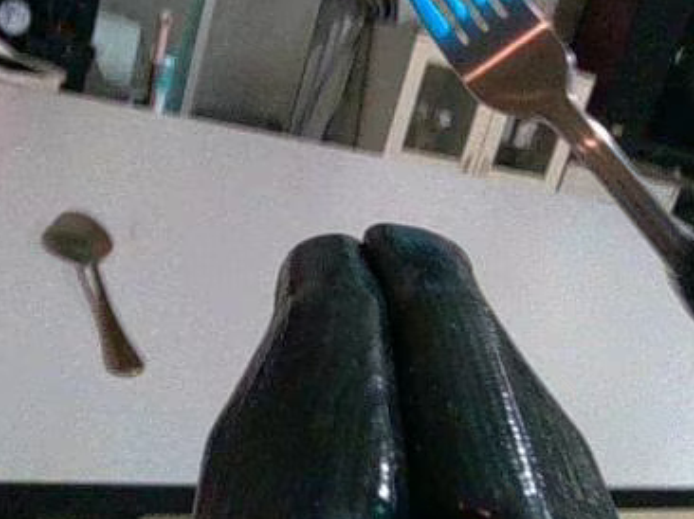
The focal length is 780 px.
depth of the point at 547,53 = 16 centimetres.
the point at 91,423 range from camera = 31 centimetres.
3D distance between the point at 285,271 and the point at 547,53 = 9 centimetres.
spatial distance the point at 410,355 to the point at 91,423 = 27 centimetres.
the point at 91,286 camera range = 41 centimetres.
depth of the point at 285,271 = 9 centimetres.
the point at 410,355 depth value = 7 centimetres.
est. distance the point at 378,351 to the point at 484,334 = 1 centimetre.
